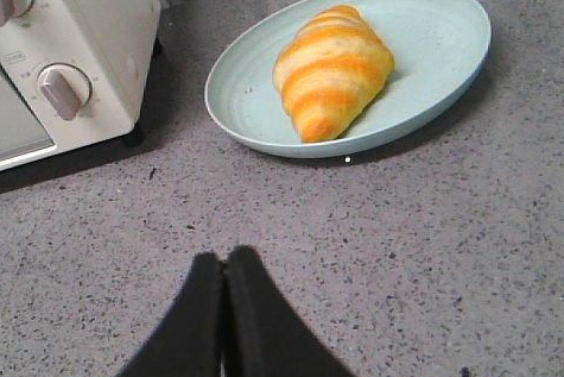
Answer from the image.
> For someone looking through this camera's viewfinder, is the plate @ (433, 27) on their right or left?
Right
> Would the left arm have the shorter reach to the plate @ (433, 27), if arms stood at the photo's left and right edges?
No
